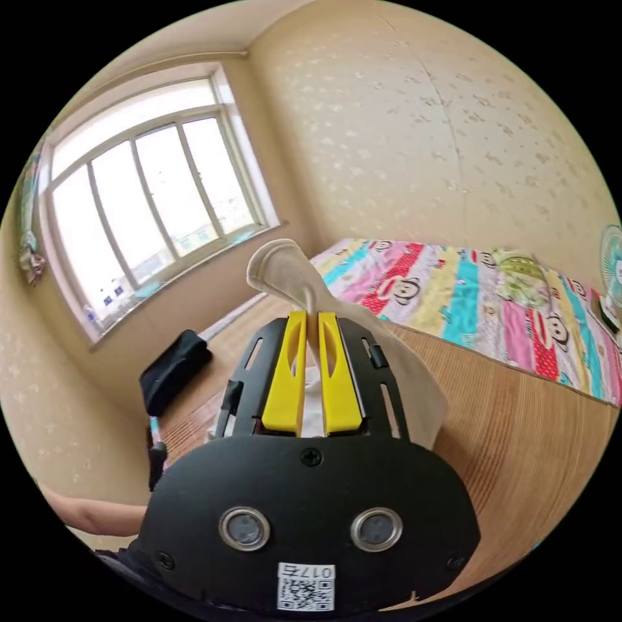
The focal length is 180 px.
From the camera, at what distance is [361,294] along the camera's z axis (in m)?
0.850

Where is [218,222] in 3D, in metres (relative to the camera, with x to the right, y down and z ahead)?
(-0.874, -0.900, 1.463)

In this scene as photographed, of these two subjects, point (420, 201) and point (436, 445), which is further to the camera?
point (420, 201)

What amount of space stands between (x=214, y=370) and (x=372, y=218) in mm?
1514

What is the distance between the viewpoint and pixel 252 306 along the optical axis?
1.069 meters

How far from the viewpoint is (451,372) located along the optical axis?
408 millimetres

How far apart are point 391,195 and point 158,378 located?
178.1cm

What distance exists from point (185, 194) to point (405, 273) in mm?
1881

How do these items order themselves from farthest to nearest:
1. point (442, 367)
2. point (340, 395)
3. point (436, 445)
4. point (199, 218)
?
point (199, 218)
point (442, 367)
point (436, 445)
point (340, 395)

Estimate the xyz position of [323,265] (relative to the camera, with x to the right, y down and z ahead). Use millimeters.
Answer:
(100, -359, 1243)

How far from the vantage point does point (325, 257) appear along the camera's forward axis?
1.357 meters

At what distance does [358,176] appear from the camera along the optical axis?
1.135 meters

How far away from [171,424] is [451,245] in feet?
6.036

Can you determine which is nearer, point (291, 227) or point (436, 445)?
point (436, 445)

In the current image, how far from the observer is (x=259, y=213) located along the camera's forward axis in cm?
170.0

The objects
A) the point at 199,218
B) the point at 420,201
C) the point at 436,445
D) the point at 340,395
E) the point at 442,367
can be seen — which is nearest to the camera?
the point at 340,395

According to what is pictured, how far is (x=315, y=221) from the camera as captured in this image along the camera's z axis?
1.750 meters

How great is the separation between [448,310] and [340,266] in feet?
2.425

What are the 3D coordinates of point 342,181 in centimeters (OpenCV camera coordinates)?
(27.6, -113.5, 125.1)

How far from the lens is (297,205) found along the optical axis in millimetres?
1695

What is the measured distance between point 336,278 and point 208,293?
1042 millimetres

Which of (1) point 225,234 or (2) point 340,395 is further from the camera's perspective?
(1) point 225,234

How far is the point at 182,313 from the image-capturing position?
1254 mm
